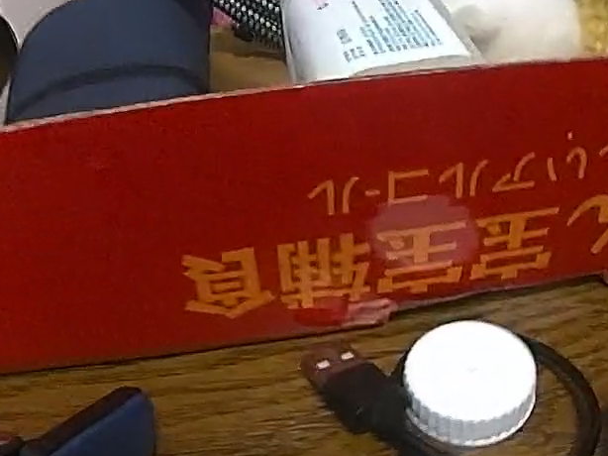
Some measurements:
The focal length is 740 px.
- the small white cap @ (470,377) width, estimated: 0.028 m
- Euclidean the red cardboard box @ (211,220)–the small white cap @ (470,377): 0.065 m
